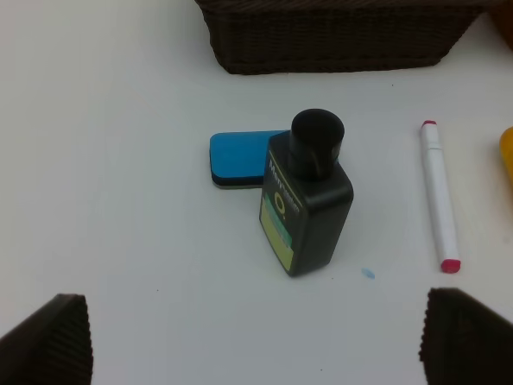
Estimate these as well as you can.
The distance separating the blue eraser from the fingertips is 33 cm.
To line up with the dark basket located at column 274, row 22, the gripper must shift right.
Looking at the dark green pump bottle and the marker, the one closer to the robot's fingers is the dark green pump bottle.
The gripper's remaining advance to be level with the dark basket located at column 274, row 22 is 37 cm.
In image space, the end effector points at the dark basket located at column 274, row 22 after moving up.
